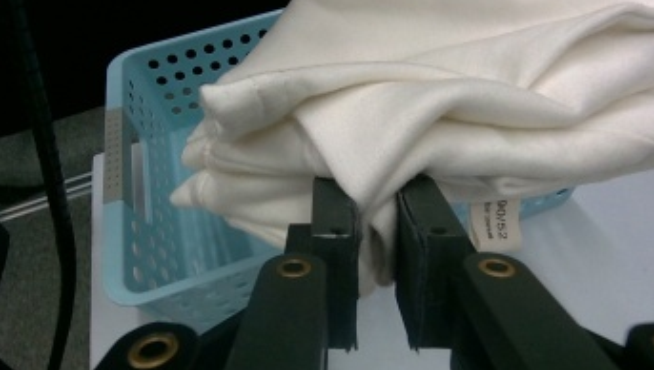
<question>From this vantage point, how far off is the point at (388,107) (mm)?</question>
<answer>93 mm</answer>
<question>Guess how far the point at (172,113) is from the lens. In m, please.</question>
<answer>0.356 m</answer>
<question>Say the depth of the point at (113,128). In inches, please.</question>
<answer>10.3 in</answer>
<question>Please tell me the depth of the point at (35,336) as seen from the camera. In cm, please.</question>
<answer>95.8 cm</answer>
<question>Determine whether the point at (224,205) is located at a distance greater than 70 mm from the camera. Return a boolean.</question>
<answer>true</answer>
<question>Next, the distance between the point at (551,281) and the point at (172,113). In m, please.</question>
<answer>0.315 m</answer>
